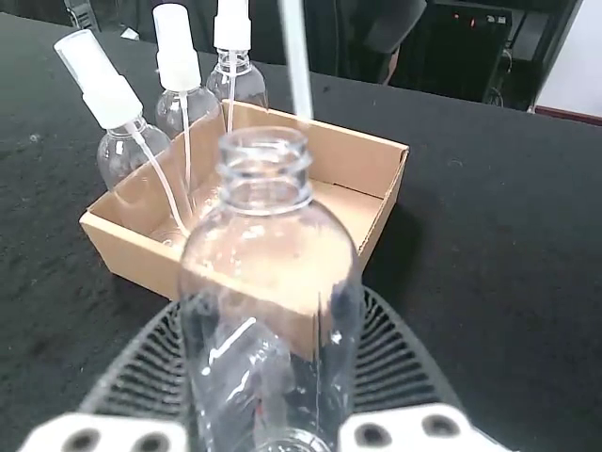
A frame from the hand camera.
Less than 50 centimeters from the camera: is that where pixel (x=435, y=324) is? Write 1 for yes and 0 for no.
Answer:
1
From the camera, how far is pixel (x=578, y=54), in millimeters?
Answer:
1641
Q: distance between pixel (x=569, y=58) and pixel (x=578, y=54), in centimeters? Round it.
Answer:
4
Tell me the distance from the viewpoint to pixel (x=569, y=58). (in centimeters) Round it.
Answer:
167
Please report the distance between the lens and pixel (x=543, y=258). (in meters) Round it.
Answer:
0.33
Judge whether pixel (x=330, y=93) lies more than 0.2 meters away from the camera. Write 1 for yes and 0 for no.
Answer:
1
